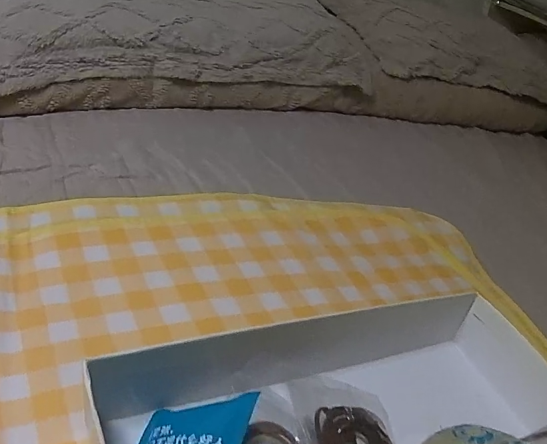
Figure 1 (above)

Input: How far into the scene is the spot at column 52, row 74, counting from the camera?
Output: ~62.5 centimeters.
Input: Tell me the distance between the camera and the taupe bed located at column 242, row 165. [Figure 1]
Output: ~59.1 centimeters.
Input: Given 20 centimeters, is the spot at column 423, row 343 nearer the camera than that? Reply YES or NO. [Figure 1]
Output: NO.
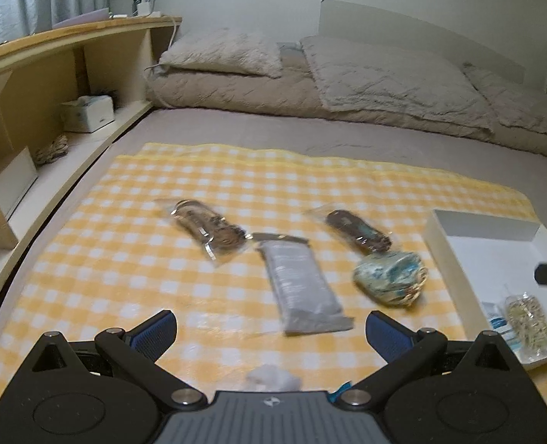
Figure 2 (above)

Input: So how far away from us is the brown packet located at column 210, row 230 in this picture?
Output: ~37.3 centimeters.
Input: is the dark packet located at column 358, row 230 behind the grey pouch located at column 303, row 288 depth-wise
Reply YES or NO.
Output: YES.
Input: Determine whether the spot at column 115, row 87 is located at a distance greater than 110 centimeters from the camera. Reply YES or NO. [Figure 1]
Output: NO.
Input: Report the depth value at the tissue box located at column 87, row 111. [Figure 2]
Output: ~57.6 centimeters.
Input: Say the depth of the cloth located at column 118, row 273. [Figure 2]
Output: ~31.2 centimeters.
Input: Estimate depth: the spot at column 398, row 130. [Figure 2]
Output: ~81.0 centimeters.
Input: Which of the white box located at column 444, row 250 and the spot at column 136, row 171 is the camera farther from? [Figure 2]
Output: The spot at column 136, row 171.
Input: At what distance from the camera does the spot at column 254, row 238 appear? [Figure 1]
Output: ~44.4 centimeters.
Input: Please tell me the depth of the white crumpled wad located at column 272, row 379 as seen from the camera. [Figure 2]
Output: ~20.9 centimeters.
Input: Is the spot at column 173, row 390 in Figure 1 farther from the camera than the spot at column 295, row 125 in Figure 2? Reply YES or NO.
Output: NO.
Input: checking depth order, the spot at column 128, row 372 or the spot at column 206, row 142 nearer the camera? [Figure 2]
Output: The spot at column 128, row 372.
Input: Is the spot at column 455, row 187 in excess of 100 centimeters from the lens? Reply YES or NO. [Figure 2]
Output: NO.
